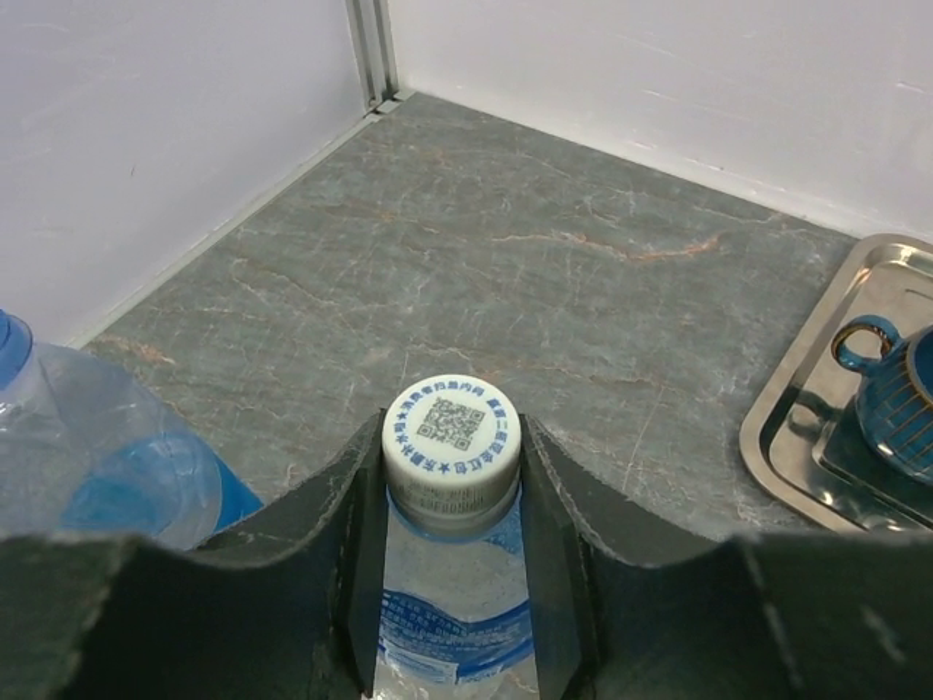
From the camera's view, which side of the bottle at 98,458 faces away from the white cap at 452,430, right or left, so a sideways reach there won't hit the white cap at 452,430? left
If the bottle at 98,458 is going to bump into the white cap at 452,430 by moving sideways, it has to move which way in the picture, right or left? right
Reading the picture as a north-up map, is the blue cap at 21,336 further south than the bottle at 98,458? no
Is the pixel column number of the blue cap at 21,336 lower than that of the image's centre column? yes
